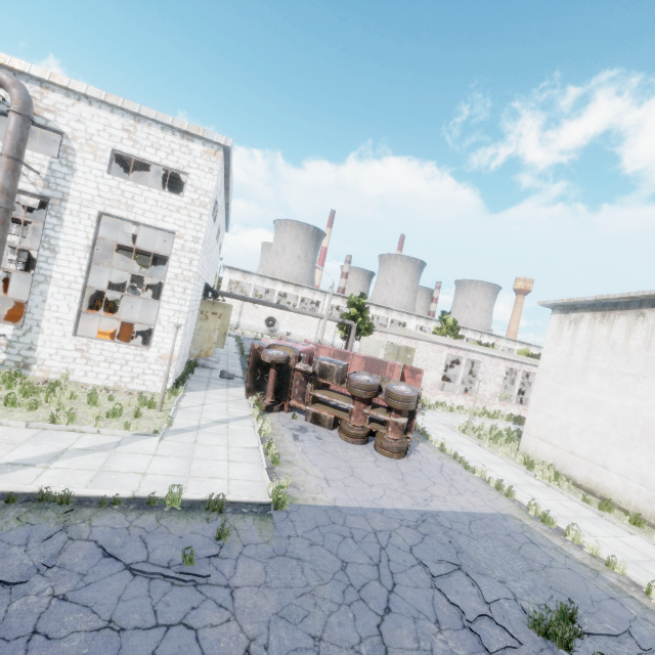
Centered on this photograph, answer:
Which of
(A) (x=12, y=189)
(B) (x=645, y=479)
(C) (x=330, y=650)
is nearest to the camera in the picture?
(C) (x=330, y=650)

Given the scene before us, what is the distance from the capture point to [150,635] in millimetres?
4398

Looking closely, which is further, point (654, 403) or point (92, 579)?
point (654, 403)

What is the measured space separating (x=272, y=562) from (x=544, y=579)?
626 cm

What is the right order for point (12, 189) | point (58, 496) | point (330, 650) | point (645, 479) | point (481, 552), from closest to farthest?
point (330, 650)
point (58, 496)
point (481, 552)
point (12, 189)
point (645, 479)

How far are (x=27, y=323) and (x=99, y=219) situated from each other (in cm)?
490

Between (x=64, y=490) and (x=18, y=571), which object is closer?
(x=18, y=571)

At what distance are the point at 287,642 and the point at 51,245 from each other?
1502 cm

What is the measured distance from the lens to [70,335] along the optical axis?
13117 mm

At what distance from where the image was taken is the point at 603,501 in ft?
40.2

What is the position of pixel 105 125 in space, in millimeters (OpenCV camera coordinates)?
(-8721, -7956, 12891)

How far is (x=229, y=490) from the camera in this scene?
8133 millimetres

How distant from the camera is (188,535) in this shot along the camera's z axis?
6.28 metres

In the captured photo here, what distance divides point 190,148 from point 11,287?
19808mm

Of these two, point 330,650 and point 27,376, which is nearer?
point 330,650

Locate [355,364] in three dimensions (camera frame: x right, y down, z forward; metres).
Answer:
(1.67, 2.21, 19.38)

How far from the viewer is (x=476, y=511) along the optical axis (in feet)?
32.8

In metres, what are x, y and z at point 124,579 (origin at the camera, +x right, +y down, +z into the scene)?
(-3.17, 3.94, 5.11)

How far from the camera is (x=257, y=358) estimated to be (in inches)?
624

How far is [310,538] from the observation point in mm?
7039

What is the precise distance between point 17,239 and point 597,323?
64883 millimetres

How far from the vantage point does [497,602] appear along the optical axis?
630 centimetres

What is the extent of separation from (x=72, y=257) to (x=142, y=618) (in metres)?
13.1
